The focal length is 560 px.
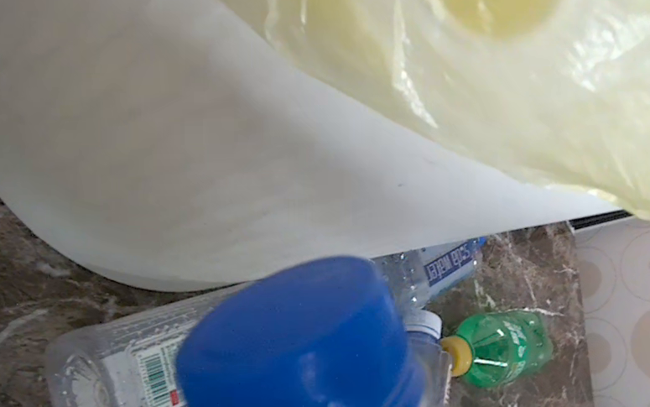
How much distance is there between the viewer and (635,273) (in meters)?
0.796

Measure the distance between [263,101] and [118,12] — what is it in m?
0.051

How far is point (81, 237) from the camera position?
10.77 inches

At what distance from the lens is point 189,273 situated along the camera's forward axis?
283 mm

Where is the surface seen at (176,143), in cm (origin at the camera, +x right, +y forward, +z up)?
(-4.6, 19.4, 1.8)

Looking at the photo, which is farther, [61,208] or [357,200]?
[61,208]

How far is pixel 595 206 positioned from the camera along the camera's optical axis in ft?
0.534

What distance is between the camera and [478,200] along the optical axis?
16.6cm

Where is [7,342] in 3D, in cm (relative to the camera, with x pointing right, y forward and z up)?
(-13.7, 27.5, -5.8)

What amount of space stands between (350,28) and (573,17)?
0.045 meters

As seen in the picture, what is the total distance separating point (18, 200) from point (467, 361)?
327 millimetres

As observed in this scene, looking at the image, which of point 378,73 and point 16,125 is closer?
point 378,73

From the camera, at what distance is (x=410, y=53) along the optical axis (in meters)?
0.116

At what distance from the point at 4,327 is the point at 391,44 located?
236 millimetres

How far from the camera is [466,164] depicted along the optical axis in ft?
0.481

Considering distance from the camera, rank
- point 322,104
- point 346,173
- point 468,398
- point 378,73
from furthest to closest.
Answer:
1. point 468,398
2. point 346,173
3. point 322,104
4. point 378,73

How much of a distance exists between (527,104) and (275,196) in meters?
0.101

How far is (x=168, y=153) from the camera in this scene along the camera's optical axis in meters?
0.200

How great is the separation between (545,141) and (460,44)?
0.029 m

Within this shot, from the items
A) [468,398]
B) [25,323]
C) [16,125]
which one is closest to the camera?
[16,125]

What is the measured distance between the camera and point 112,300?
12.22 inches

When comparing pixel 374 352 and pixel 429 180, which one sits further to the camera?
pixel 429 180

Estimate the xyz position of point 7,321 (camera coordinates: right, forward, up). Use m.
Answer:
(-0.138, 0.277, -0.050)
